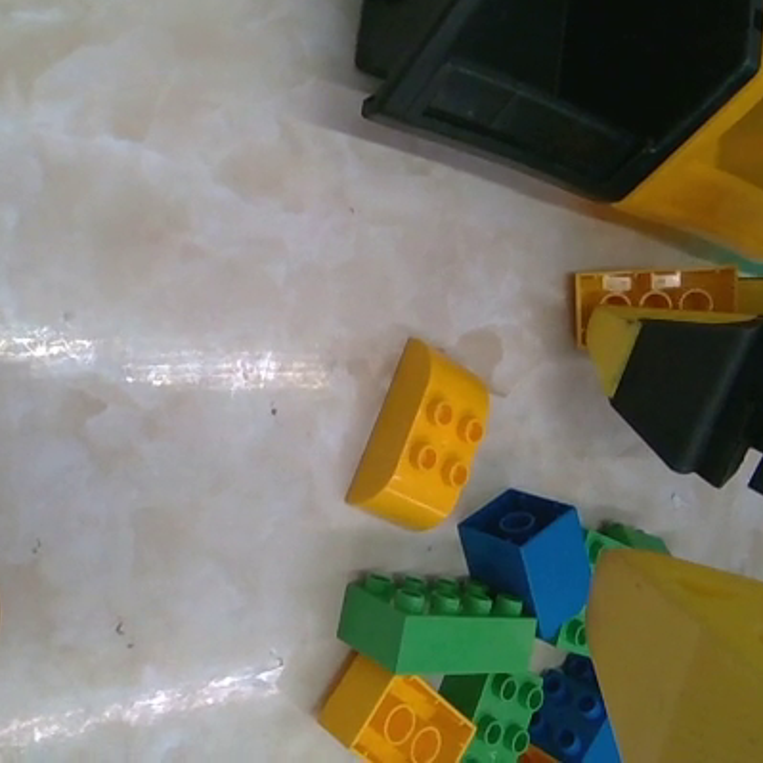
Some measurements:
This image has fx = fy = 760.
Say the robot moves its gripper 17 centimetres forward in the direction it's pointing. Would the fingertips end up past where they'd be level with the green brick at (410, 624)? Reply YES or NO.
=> YES.
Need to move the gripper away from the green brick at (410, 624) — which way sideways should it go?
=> Left.
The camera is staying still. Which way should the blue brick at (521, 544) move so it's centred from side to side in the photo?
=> Left.
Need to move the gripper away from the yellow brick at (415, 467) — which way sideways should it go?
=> Left.
